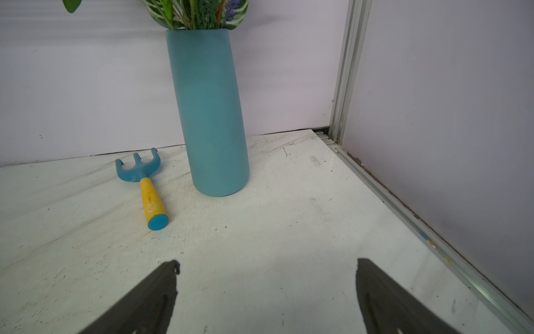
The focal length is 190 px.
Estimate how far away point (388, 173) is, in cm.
37.7
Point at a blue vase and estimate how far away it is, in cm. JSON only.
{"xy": [201, 57], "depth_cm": 20.7}
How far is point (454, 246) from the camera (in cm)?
27.5
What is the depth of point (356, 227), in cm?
25.8
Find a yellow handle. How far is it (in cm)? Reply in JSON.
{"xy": [153, 204], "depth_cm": 26.3}
